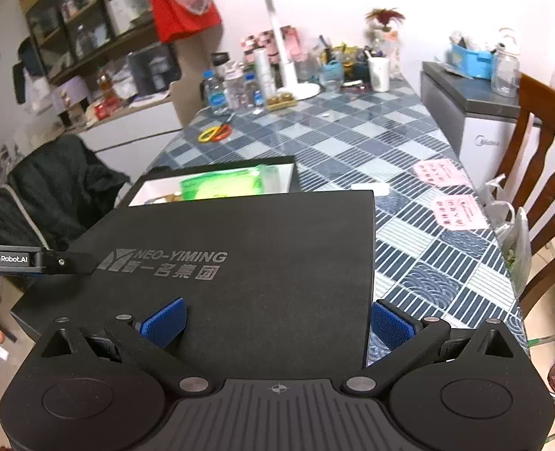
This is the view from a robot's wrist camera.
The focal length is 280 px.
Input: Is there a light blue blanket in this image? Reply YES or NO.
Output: NO
